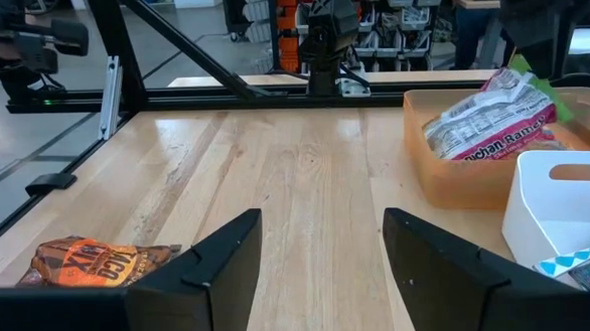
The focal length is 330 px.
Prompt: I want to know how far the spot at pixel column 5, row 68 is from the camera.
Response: 24.0 inches

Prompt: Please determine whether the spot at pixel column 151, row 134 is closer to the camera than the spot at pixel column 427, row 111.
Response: No

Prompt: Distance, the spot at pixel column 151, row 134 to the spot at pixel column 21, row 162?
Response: 85.9 inches

